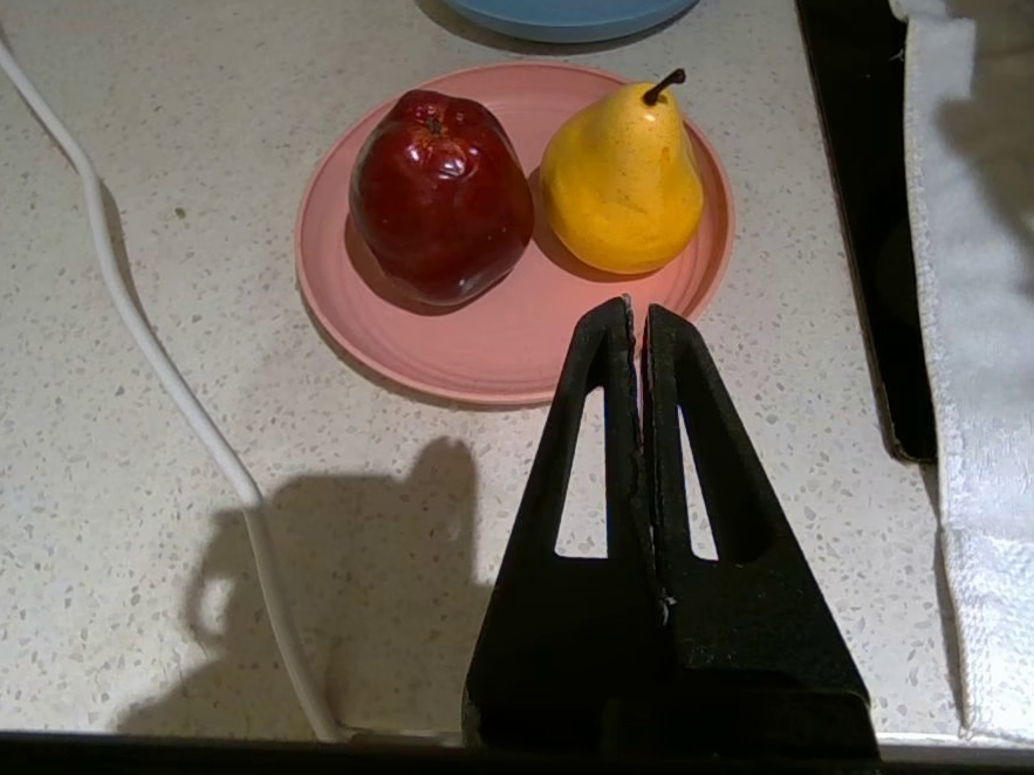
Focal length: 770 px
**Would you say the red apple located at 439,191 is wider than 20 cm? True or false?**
False.

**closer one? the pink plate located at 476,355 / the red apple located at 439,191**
The red apple.

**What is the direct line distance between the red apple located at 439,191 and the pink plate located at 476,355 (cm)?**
Roughly 7.8 cm.

